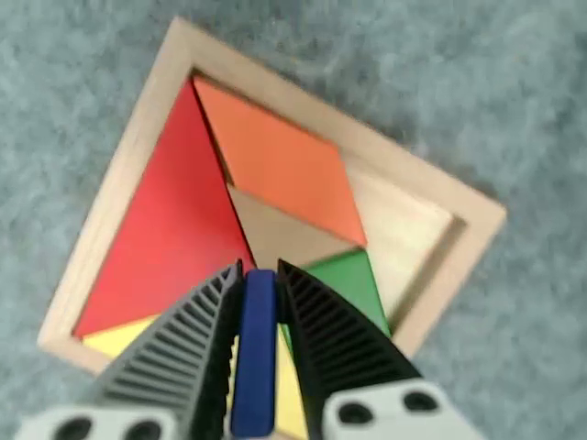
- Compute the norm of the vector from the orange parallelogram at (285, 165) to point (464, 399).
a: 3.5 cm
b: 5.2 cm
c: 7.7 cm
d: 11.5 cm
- d
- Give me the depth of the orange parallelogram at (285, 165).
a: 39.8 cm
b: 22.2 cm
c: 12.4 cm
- c
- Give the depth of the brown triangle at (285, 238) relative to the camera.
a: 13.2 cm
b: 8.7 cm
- a
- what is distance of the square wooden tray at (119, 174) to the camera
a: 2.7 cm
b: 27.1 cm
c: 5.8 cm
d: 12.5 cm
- d
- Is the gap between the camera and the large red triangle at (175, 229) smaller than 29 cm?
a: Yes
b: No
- a
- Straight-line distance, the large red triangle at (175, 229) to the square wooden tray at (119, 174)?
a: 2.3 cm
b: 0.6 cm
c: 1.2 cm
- a
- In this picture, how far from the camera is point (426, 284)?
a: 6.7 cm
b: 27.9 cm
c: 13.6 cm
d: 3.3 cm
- c
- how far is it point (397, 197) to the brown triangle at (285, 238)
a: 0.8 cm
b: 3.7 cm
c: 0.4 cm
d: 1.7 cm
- b
